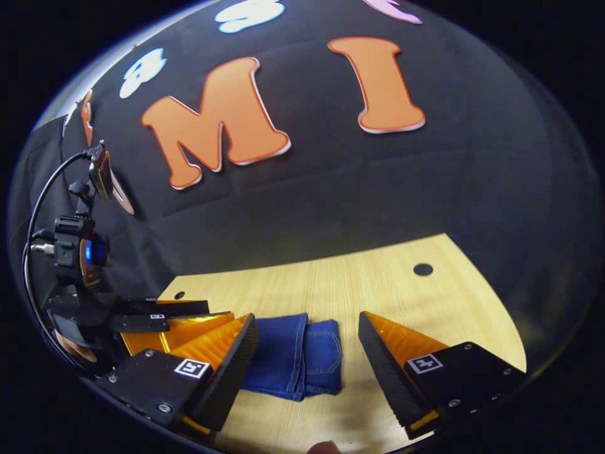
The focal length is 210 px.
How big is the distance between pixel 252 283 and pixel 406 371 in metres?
0.598

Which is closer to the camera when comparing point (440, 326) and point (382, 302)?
point (440, 326)

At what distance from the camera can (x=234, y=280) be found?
25.48 inches

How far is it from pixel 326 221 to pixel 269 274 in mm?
270

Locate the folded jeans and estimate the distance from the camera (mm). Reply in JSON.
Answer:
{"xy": [295, 356], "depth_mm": 286}

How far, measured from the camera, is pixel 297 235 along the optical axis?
0.565 m

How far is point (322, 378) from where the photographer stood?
0.770ft

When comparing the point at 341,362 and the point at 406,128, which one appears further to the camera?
the point at 406,128

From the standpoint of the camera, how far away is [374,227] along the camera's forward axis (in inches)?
20.38

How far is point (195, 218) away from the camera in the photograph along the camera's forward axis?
57.2 cm

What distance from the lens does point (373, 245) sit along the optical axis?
1.806ft

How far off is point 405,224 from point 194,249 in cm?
69.8

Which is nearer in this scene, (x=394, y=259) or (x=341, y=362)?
(x=341, y=362)

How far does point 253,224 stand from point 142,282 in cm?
74.7

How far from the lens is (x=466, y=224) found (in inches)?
16.82

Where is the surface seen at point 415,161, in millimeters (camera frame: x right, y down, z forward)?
(270, -180, 403)

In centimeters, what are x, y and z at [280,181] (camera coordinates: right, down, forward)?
(-5.2, -12.5, 47.2)

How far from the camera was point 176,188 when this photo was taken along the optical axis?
1.653 feet
